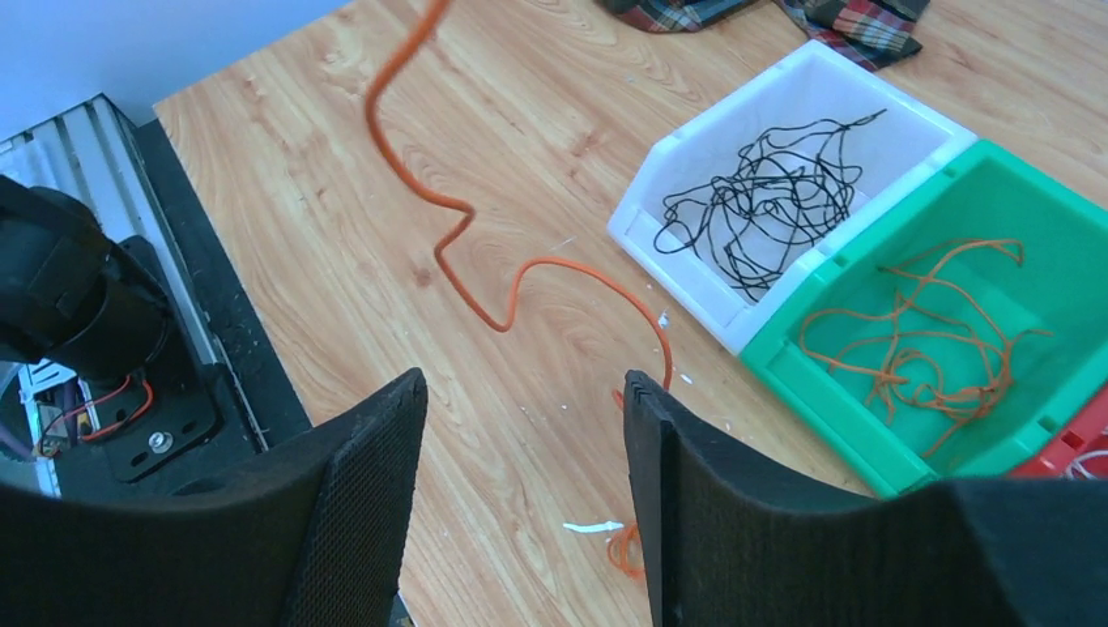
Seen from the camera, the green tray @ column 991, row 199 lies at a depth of 0.323 m.
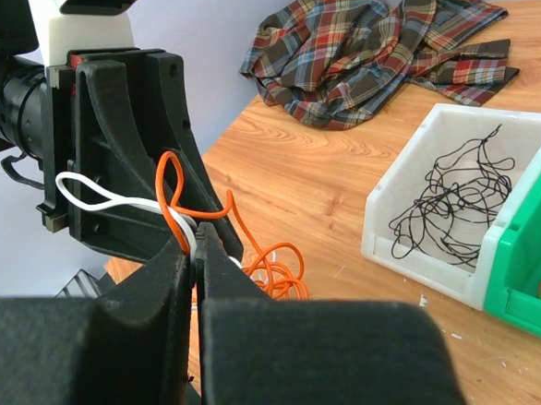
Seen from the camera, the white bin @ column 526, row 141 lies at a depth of 0.373 m.
